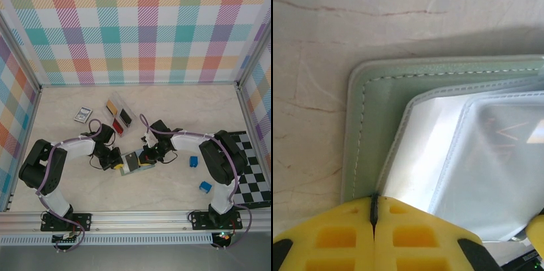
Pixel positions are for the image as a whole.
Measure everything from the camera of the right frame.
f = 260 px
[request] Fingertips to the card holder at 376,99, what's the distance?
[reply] about 4.7 cm
